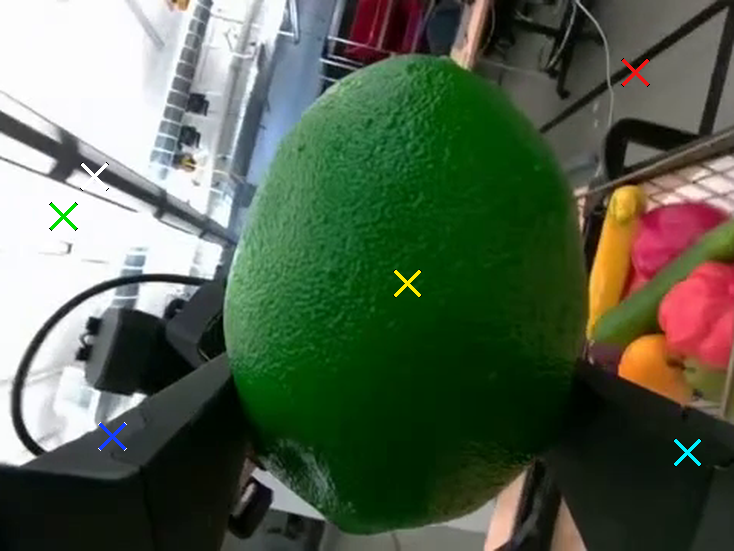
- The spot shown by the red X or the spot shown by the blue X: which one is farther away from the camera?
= spot shown by the red X
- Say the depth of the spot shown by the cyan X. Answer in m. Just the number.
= 0.06
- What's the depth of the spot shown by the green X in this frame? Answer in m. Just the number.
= 3.19
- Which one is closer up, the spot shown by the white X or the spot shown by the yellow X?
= spot shown by the yellow X
